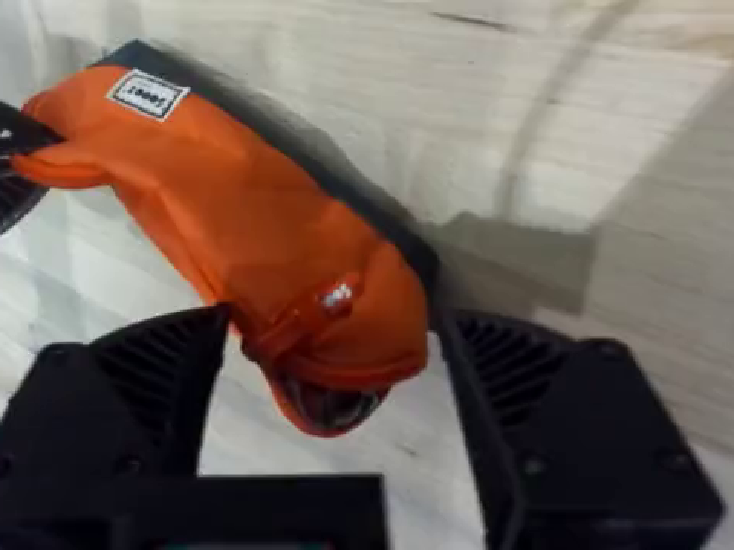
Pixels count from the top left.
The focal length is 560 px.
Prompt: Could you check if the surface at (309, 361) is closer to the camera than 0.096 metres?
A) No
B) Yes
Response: A

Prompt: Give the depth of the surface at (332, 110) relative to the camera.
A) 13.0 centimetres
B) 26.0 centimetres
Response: B

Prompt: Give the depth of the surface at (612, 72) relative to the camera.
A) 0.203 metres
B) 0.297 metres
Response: A

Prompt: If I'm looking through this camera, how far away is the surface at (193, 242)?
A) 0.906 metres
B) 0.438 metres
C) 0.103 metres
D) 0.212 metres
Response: D

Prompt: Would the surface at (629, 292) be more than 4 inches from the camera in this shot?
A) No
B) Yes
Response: B

